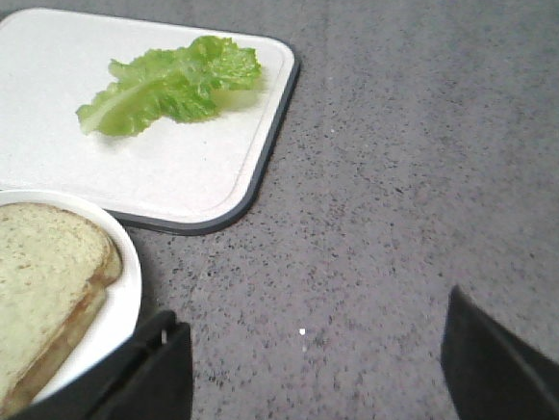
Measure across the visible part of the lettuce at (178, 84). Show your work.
Physical size ~ 15.1 cm
Edges: (76, 112), (258, 63)
Size in pixels = sqrt((258 - 76)**2 + (112 - 63)**2) = 188 px
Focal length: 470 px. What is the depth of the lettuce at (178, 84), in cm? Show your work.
Depth = focal length * physical size / size in pixels = 470 * 15.1 / 188 = 37.8 cm
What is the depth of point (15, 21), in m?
0.48
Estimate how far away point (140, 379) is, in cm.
8.8
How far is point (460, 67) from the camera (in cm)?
46.5
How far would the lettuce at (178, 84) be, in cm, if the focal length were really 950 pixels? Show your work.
Depth = focal length * physical size / size in pixels = 950 * 15.1 / 188 = 76.3 cm
